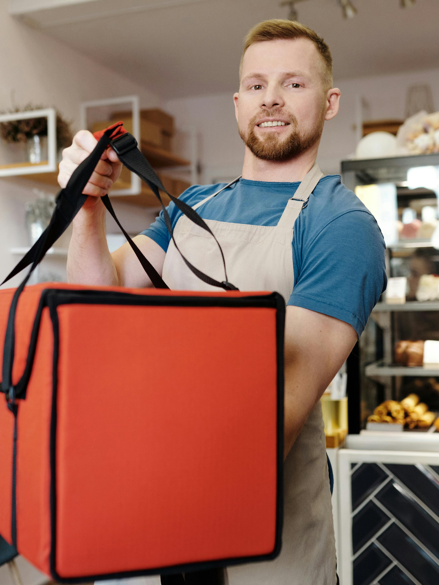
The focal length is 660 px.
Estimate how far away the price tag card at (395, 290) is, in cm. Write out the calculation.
Opposite edges: (395, 277), (395, 304)
True size ≈ 11.4 cm
Apparent size = 304 − 277 = 27 px
Depth = focal length × true size / apparent size = 660 × 11.4 / 27 = 278.7 cm
